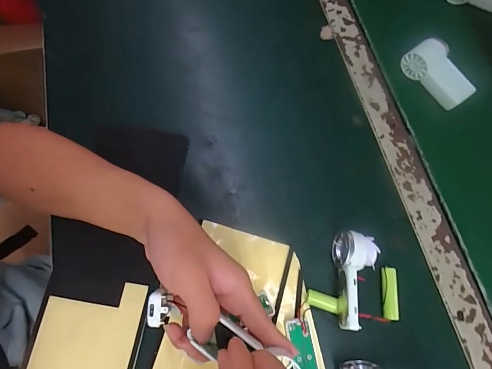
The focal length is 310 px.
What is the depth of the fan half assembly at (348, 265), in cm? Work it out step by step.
Endpoints: (366, 236), (342, 329)
Real size ≈ 9.8 cm
Apparent size = √((366 - 342)² + (329 - 236)²) = 96 px
Distance from the camera = focal length · real size / apparent size = 310 · 9.8 / 96 = 31.6 cm
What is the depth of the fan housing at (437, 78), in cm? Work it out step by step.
Endpoints: (415, 46), (458, 105)
Real size ≈ 9.9 cm
Apparent size = √((458 - 415)² + (105 - 46)²) = 73 px
Distance from the camera = focal length · real size / apparent size = 310 · 9.9 / 73 = 42.0 cm
